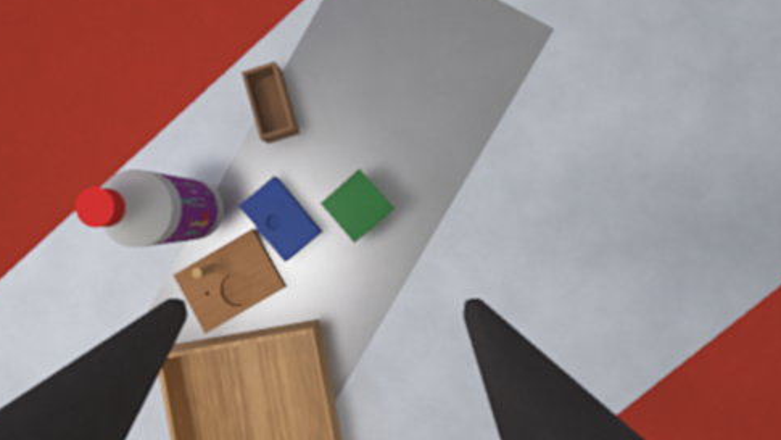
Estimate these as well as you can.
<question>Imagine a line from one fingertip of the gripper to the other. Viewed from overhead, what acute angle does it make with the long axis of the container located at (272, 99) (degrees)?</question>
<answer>74°.</answer>
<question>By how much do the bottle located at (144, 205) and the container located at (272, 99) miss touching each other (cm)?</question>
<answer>8 cm.</answer>
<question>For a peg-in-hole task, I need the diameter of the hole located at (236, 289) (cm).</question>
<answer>4 cm.</answer>
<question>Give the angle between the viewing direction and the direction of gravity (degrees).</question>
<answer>1°.</answer>
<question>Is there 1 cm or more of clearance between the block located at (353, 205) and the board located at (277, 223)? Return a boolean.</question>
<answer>True</answer>
